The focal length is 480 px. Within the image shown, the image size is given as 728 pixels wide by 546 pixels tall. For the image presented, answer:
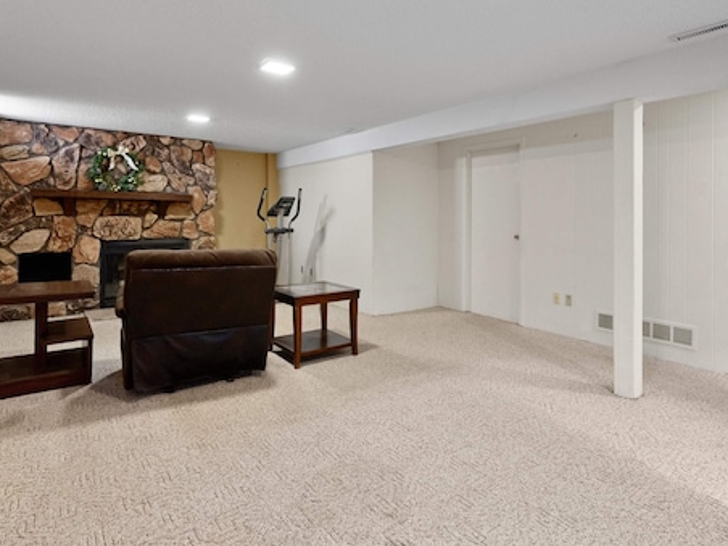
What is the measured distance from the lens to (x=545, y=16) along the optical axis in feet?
7.36

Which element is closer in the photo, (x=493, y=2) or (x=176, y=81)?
(x=493, y=2)

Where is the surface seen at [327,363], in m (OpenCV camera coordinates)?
(-0.26, 0.68, 3.74)

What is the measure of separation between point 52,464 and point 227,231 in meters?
5.02

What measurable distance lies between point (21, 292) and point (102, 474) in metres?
1.63

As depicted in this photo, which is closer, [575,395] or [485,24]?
[485,24]

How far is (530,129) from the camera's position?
463cm

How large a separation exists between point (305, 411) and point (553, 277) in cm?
286

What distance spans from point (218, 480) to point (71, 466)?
69 centimetres

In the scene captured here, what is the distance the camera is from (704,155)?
3.31 meters

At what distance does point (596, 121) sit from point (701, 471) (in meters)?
3.00

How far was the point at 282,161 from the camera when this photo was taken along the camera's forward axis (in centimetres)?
719

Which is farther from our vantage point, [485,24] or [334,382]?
[334,382]

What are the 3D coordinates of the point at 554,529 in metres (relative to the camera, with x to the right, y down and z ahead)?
(0.69, 0.92, 1.72)

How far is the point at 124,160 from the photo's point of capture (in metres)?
5.79

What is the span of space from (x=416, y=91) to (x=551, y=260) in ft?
6.91

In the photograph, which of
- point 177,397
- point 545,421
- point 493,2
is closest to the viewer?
point 493,2

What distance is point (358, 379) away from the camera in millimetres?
3367

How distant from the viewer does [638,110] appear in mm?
2801

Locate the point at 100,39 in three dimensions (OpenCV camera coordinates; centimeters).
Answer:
(-147, -132, 275)

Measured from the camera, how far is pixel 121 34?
8.77ft

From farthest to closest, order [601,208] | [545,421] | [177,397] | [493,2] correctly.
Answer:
1. [601,208]
2. [177,397]
3. [545,421]
4. [493,2]

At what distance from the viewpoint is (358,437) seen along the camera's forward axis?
98.0 inches
